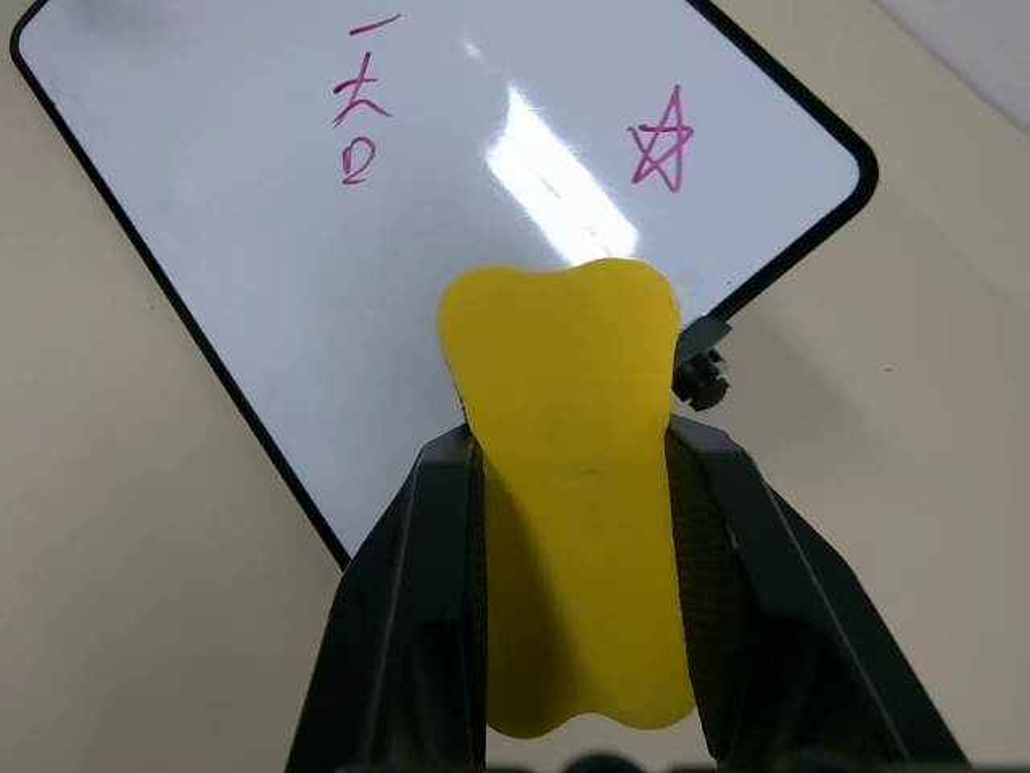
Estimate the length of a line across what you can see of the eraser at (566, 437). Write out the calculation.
True span ≈ 6.2 cm
Edge pixels: (555, 271), (585, 712)
Span in pixels = √((585 - 555)² + (712 - 271)²) = 442 px
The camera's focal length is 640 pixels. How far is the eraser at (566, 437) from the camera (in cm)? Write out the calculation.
Distance from the camera = focal length × true span / span in pixels = 640 × 6.2 / 442 = 9.0 cm
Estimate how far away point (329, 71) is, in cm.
21.7
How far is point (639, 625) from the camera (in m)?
0.09
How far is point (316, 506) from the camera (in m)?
0.21
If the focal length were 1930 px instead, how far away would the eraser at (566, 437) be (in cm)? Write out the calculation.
Distance from the camera = focal length × true span / span in pixels = 1930 × 6.2 / 442 = 27.1 cm
